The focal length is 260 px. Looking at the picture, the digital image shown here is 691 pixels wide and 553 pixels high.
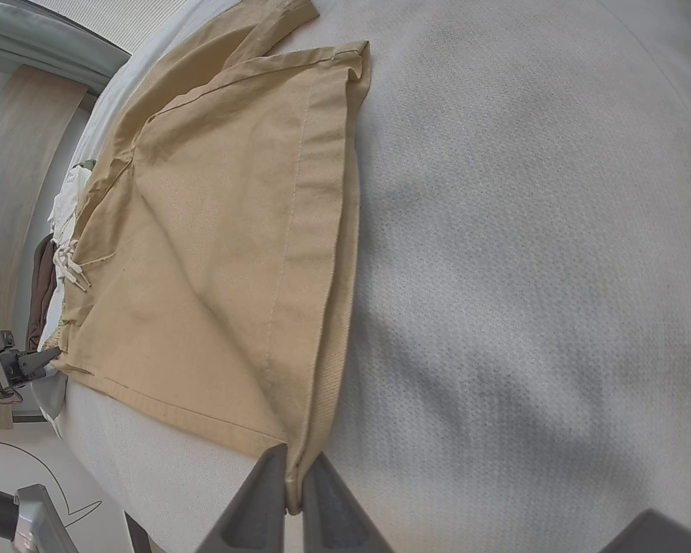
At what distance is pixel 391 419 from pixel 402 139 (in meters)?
0.123

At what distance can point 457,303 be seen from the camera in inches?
3.74

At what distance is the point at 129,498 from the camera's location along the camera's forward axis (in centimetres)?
14.4

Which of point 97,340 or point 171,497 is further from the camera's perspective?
point 97,340

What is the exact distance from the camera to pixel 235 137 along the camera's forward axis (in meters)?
0.154

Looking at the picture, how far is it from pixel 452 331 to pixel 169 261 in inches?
7.34

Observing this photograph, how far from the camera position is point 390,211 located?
0.115 m

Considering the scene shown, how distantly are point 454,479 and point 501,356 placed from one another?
0.162 ft

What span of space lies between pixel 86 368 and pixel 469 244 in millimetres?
356

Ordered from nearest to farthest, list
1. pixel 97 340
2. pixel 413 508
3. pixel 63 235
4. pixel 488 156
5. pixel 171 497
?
pixel 413 508, pixel 488 156, pixel 171 497, pixel 97 340, pixel 63 235

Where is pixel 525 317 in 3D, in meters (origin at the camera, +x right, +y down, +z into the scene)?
(0.065, 0.013, 0.084)

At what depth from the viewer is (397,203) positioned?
114 mm

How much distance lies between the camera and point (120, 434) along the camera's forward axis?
16.5cm

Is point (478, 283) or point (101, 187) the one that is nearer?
point (478, 283)

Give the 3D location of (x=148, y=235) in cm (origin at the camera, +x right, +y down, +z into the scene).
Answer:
(-16.9, -4.2, 18.5)

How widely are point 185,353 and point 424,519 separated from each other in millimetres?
158

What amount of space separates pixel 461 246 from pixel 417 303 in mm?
28

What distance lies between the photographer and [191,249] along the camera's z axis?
0.134m

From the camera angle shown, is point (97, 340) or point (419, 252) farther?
point (97, 340)

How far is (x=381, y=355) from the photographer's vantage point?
0.333ft

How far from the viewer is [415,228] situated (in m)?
0.108

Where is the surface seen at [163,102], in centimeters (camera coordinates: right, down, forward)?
(-16.8, -18.1, 19.3)

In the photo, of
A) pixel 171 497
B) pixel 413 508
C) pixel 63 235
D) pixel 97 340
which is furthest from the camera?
pixel 63 235
